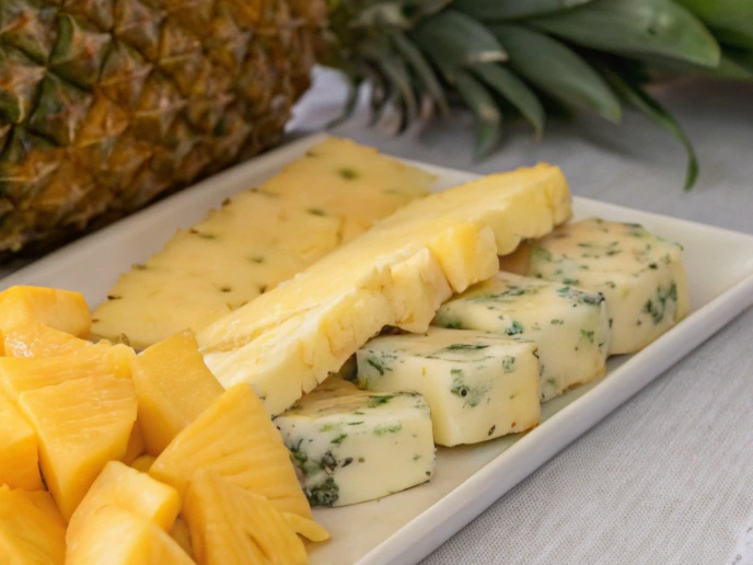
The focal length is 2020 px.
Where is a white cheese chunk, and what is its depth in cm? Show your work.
Location: (458, 380)
Edge pixels: (357, 355), (537, 400)
Apparent size = √((537 - 357)² + (400 - 355)²) = 186 px
Physical size ≈ 5.2 cm
Distance = focal length × physical size / apparent size = 2020 × 5.2 / 186 = 56.5 cm
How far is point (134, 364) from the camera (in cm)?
54.4
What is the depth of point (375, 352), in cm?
57.4
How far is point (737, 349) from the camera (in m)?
0.63
